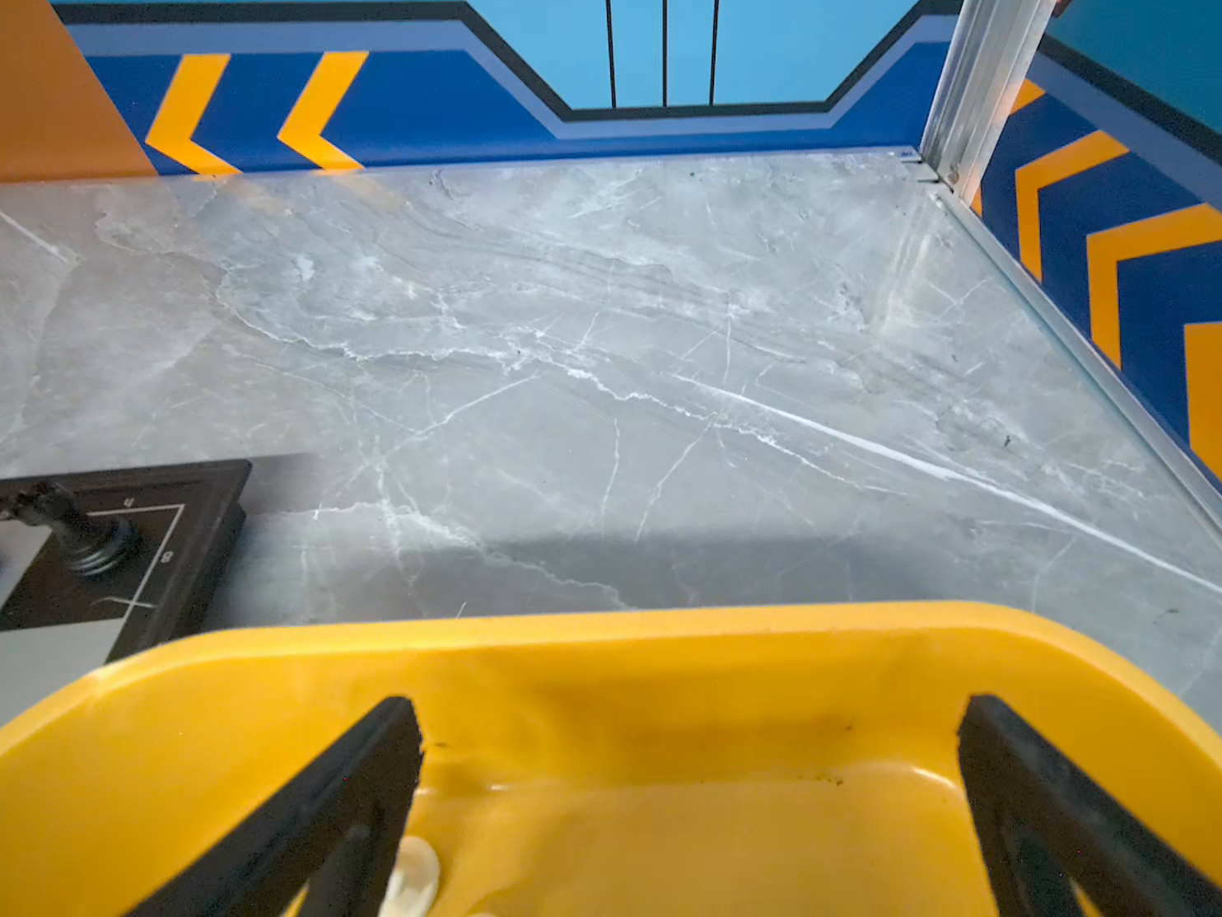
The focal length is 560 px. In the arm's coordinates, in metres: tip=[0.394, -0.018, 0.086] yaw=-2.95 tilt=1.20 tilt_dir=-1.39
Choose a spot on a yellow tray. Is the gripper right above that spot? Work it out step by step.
Yellow tray: pixel (685, 638)
Where the gripper would land: (673, 804)
Offset right in the picture ≈ 0.002 m
Offset up in the picture ≈ 0.019 m
Picture right, in the arm's axes = (cos(yaw), sin(yaw)) = (cos(-2.95), sin(-2.95)) = (-0.982, -0.190)
Picture up, in the arm's axes = (-sin(yaw), cos(yaw)) = (0.190, -0.982)
Move = offset right × picture right + offset up × picture up = 0.002 × (-0.982, -0.190) + 0.019 × (0.190, -0.982) = (0.002, -0.019) m
Target = tip + move = (0.394, -0.018) + (0.002, -0.019) = (0.396, -0.037) m
Length of the move = √(0.002² + (-0.019)²) = 0.019 m
Lined up (within 0.02 m)? 0.019 < 0.02, so yes
